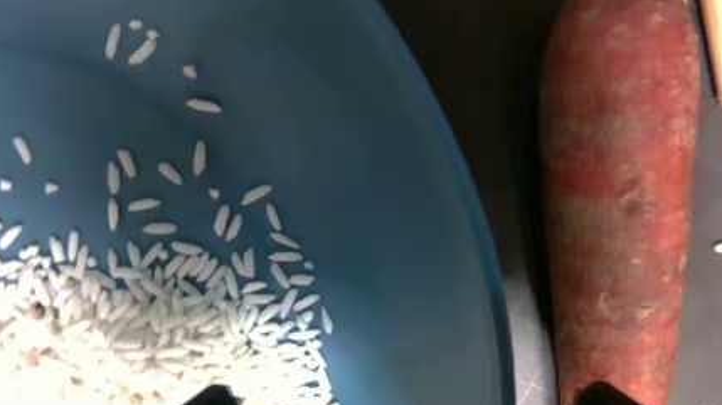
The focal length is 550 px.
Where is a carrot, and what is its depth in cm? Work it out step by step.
Pixel: (621, 86)
Edge pixels: (549, 249), (687, 249)
Span in the image = 687 - 549 = 138 px
Physical span ≈ 2.4 cm
Distance from the camera = focal length · physical span / span in the image = 550 · 2.4 / 138 = 9.6 cm
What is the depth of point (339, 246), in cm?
11.4
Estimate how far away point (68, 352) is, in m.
0.117
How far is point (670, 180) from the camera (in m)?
0.091
